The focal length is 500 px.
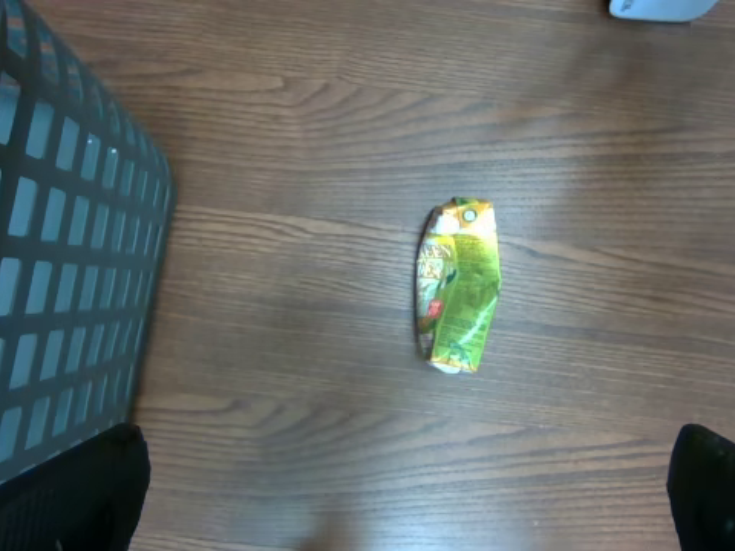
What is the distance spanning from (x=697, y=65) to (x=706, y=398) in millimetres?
302

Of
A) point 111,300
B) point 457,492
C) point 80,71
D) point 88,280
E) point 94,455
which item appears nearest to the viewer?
point 94,455

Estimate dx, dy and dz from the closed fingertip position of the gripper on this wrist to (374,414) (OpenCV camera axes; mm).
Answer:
(1, 86, 335)

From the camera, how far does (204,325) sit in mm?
440

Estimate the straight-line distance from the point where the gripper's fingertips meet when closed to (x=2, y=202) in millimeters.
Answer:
207

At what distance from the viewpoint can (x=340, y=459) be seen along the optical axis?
429 millimetres

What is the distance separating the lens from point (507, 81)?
17.27 inches

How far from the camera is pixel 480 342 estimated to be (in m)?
0.375

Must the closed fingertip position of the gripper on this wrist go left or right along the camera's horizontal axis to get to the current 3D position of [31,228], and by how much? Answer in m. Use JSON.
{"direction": "left", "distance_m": 0.160}

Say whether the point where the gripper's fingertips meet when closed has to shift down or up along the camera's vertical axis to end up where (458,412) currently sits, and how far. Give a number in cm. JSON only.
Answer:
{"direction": "down", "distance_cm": 8.5}

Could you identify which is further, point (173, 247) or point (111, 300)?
point (173, 247)

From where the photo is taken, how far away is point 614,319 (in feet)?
1.393

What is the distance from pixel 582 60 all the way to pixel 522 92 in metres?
0.063

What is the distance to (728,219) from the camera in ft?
1.392

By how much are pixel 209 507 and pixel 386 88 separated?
397 millimetres

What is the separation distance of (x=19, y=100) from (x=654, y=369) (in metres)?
0.474

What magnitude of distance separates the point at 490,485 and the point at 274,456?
0.188 meters

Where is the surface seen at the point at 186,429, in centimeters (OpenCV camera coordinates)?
(-15.5, 13.2, 43.6)

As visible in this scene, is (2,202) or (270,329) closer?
(2,202)

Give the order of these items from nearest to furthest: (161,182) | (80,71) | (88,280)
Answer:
(80,71) → (88,280) → (161,182)

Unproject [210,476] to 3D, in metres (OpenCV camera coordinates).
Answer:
(-0.134, 0.173, 0.433)

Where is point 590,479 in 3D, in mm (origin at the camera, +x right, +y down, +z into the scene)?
(194, 178, 419)

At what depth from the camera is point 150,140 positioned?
36.9 cm

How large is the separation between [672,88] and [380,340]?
35.0 cm

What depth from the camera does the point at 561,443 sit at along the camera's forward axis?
16.60 inches

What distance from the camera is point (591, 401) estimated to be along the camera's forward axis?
42.2 cm

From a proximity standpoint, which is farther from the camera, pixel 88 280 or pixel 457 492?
pixel 457 492
